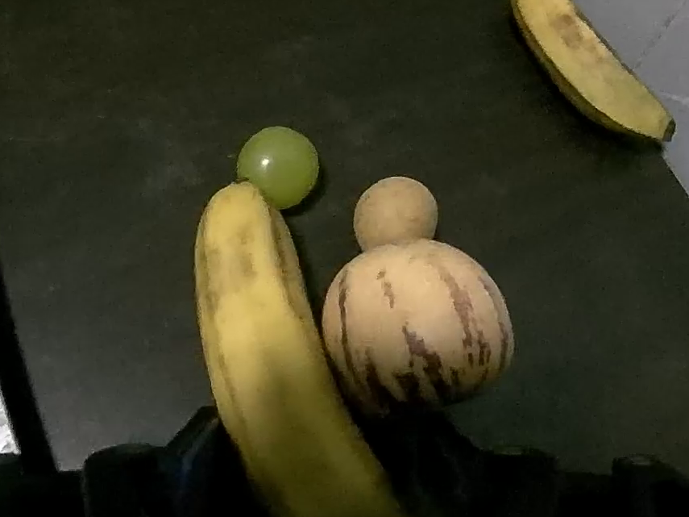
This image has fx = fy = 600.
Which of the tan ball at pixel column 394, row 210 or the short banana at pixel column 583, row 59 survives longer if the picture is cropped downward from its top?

The tan ball.

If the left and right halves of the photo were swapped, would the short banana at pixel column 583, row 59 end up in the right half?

No.

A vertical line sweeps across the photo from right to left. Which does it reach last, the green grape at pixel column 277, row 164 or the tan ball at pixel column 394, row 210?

The green grape.

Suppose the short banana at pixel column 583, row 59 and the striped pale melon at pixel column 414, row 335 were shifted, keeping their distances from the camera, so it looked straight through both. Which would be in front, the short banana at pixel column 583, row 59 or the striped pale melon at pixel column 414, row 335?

The striped pale melon.

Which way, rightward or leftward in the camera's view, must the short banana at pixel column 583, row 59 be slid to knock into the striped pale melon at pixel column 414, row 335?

Leftward.

